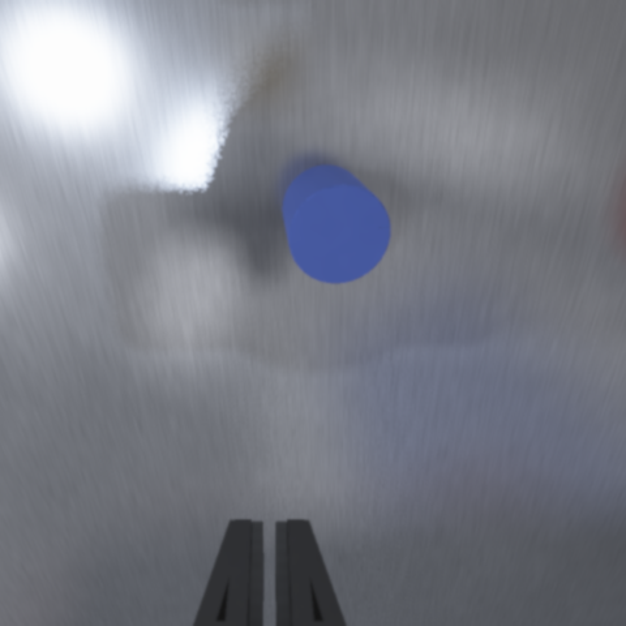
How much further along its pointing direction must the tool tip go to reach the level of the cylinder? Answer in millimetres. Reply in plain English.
Along where the gripper points, the separation between its tips and the cylinder is 47 mm.
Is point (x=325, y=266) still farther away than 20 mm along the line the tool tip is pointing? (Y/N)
Y
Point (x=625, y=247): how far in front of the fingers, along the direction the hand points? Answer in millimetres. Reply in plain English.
Depth-wise, along the approach, point (x=625, y=247) lies in front of the fingers by 79 mm.
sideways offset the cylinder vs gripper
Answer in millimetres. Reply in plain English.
The off-center distance of the cylinder from the gripper centerline is 16 mm to the right.
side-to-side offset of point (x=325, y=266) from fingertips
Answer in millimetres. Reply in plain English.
Centering the tool tip on point (x=325, y=266) calls for a sideways translation of 15 mm to the right.
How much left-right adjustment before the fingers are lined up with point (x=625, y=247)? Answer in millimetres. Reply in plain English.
Lining my fingers up with point (x=625, y=247) takes a sideways move of 117 mm to the right.
